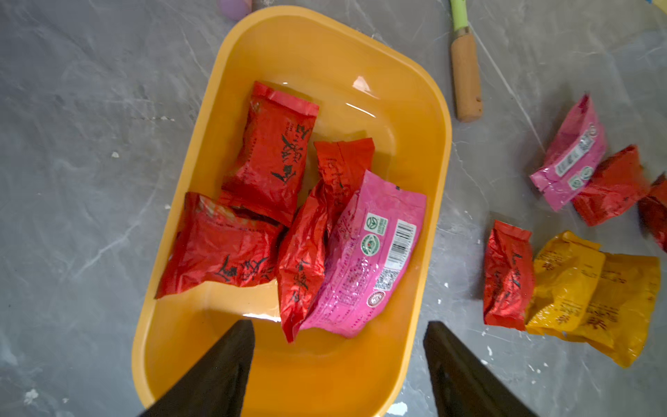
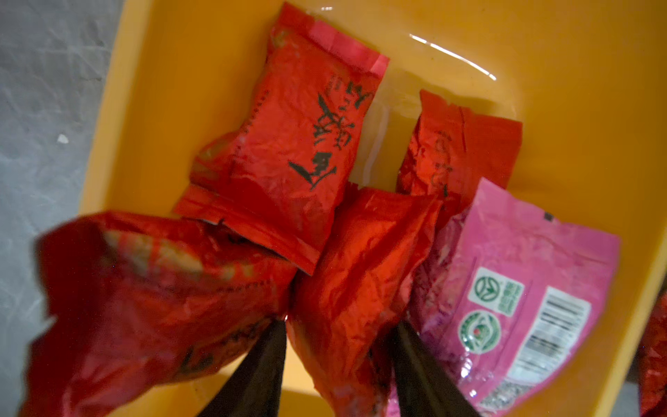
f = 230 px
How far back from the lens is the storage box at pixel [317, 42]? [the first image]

16.3 cm from the camera.

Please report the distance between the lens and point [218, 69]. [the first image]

Depth: 13.3 cm.

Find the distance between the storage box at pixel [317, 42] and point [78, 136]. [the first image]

Best guess: 18.5 cm.

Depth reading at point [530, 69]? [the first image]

It's about 28.9 cm away.

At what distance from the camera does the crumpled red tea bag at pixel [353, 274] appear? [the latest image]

I'd say 8.0 cm.

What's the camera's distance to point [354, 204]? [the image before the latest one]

Its depth is about 16.9 cm.

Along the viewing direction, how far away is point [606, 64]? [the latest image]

Around 8.9 cm.

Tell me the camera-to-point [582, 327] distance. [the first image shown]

I'd say 28.0 cm.

